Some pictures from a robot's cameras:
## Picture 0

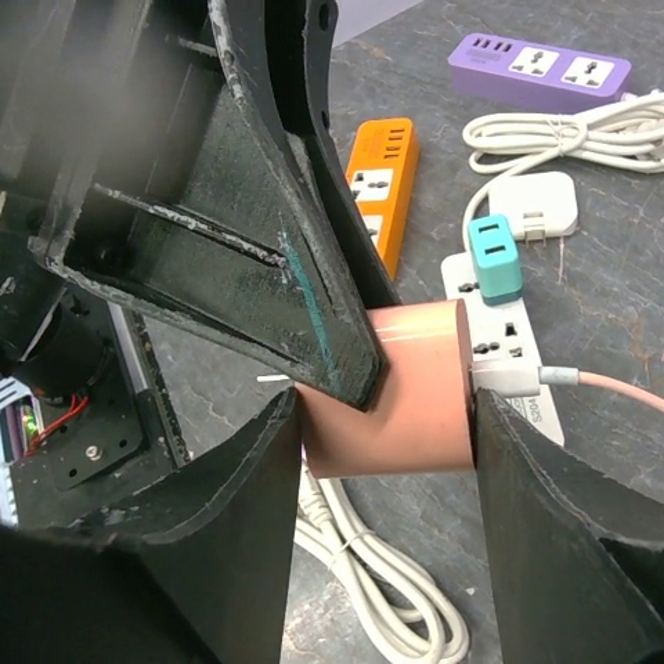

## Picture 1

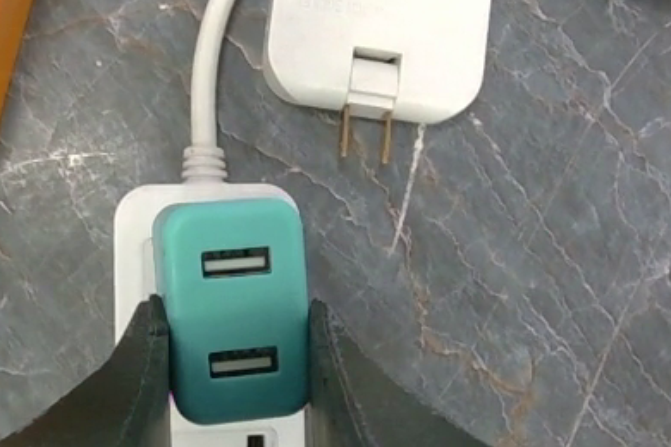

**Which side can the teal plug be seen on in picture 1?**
left

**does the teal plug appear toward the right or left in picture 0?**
right

